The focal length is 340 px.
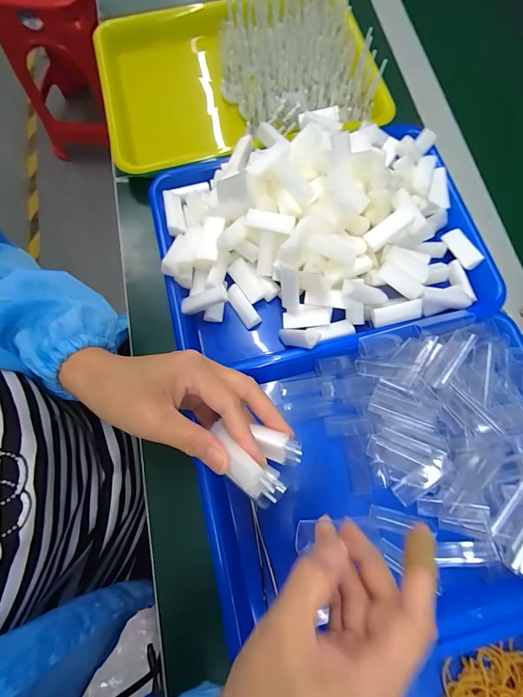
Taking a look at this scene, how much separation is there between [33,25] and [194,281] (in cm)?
106.4

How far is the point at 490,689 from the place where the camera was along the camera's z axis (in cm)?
26.0

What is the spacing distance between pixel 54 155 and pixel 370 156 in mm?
1397

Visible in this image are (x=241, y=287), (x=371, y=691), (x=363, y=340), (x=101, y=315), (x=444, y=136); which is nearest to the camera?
(x=371, y=691)

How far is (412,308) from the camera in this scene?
0.32 meters

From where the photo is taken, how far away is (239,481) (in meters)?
0.23

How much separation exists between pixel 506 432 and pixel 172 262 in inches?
13.20

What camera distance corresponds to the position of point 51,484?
0.759ft

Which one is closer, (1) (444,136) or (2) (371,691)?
(2) (371,691)

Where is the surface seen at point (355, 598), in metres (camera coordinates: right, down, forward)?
(0.060, 0.160, 0.215)

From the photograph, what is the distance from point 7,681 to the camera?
0.18 metres

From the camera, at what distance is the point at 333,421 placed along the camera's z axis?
322 millimetres

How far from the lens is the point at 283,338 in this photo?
33.8cm

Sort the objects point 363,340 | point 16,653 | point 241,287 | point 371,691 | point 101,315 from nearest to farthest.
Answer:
1. point 371,691
2. point 16,653
3. point 101,315
4. point 363,340
5. point 241,287

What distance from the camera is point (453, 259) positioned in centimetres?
35.7

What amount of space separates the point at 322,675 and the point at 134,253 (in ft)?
3.10

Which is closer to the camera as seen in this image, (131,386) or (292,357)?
(131,386)

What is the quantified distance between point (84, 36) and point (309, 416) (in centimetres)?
110.7

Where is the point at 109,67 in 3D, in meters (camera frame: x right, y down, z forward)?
(-0.208, -0.383, 0.457)

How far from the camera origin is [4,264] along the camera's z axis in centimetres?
29.1

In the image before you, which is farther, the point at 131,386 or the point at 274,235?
the point at 274,235

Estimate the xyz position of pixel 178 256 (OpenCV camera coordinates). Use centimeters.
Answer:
(-8.1, -9.0, 32.7)

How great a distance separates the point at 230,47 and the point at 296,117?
14.4 centimetres
